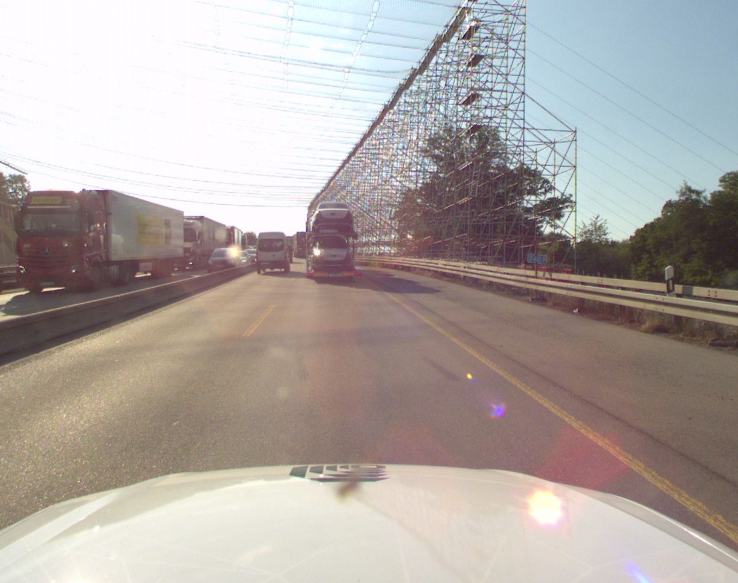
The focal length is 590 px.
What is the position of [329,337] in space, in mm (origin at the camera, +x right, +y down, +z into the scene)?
(-745, 790, 10590)

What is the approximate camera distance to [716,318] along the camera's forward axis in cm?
971

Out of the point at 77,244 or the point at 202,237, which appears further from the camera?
the point at 202,237

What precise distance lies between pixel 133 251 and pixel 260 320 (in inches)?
619

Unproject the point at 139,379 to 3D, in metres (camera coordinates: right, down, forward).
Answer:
(-2.76, 1.02, 6.93)

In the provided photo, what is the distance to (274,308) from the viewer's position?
15.7m

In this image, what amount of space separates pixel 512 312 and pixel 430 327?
3502mm

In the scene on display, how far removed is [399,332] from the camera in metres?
11.4

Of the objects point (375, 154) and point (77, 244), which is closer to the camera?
point (77, 244)

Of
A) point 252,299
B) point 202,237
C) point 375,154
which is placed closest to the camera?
point 252,299

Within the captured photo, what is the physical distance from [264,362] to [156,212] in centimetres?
2432

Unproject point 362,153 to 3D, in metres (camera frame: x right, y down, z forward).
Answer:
(-1.16, -17.92, 75.81)

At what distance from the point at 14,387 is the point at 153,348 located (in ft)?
9.10

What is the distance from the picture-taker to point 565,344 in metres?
9.78

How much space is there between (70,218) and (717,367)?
72.2 ft

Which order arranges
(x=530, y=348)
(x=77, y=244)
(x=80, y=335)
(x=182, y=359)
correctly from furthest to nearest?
(x=77, y=244)
(x=80, y=335)
(x=530, y=348)
(x=182, y=359)

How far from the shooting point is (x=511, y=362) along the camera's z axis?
823 centimetres

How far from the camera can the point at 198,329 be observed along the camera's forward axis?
11.5 metres

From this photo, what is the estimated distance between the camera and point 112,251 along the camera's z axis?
2320 cm

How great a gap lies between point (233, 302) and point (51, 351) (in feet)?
28.3

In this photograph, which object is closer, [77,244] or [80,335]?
[80,335]

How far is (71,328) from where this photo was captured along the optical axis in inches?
424

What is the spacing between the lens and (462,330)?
453 inches
